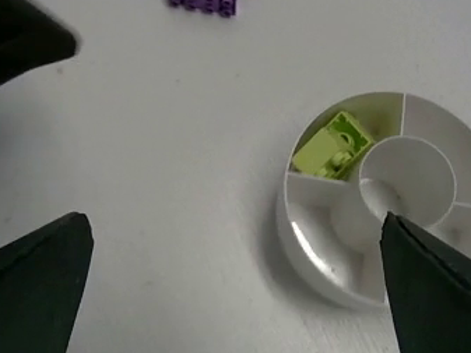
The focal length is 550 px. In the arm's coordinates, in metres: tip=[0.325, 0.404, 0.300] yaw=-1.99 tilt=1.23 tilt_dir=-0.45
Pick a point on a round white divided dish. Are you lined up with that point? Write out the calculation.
Round white divided dish: at (428, 170)
Going straight down, the gripper lands at: (220, 313)
Offset right in the image ≈ 0.130 m
Offset up in the image ≈ 0.083 m
Image right, in the arm's axes = (cos(yaw), sin(yaw)) = (cos(-1.99), sin(-1.99)) = (-0.407, -0.913)
Image up, in the arm's axes = (-sin(yaw), cos(yaw)) = (0.913, -0.407)
Move = offset right × image right + offset up × image up = 0.130 × (-0.407, -0.913) + 0.083 × (0.913, -0.407) = (0.023, -0.152) m
New position = tip + move = (0.325, 0.404) + (0.023, -0.152) = (0.348, 0.252) m
Length of the move = √(0.023² + (-0.152)²) = 0.154 m
Lined up (within 0.02 m)? 0.154 ≥ 0.02, so no
